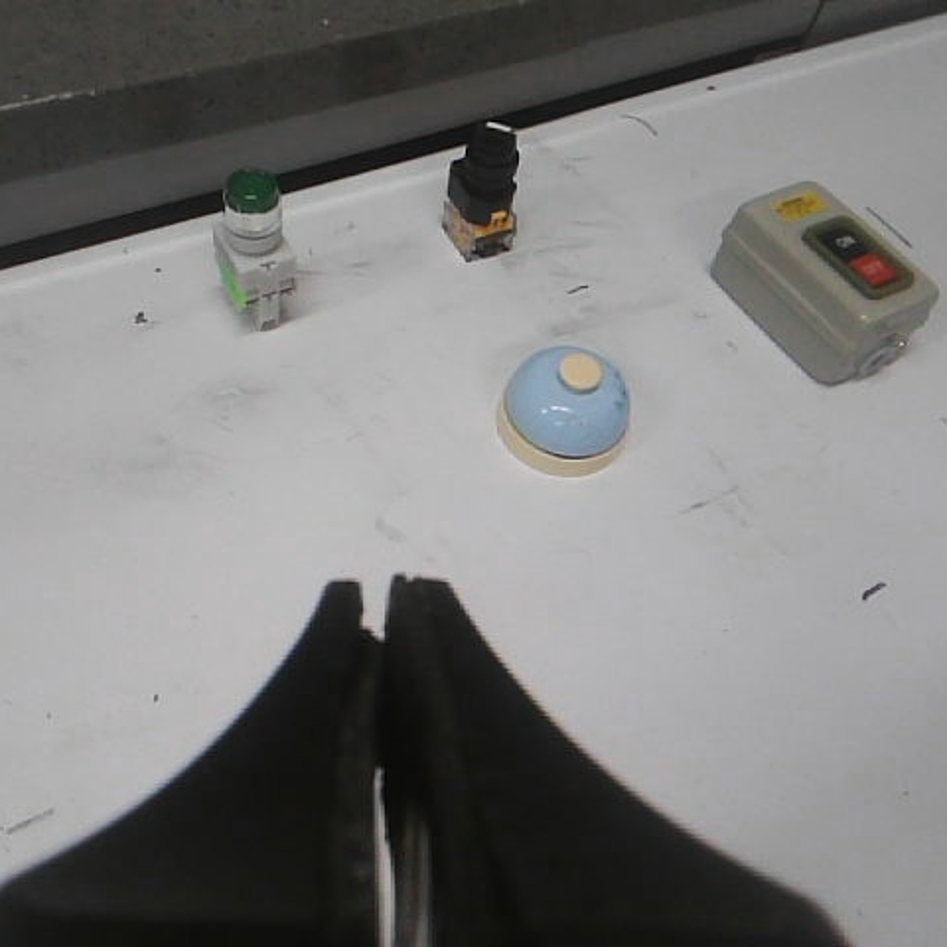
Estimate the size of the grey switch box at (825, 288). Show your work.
Real size ≈ 11.1 cm
Edge pixels: (737, 211), (900, 354)
Apparent size = √((900 - 737)² + (354 - 211)²) = 217 px
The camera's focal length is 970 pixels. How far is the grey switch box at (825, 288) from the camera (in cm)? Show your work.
Distance = focal length · real size / apparent size = 970 · 11.1 / 217 = 49.6 cm
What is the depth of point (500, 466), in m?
0.459
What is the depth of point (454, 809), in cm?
7.3
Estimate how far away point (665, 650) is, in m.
0.408
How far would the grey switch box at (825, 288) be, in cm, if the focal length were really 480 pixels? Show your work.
Distance = focal length · real size / apparent size = 480 · 11.1 / 217 = 24.6 cm
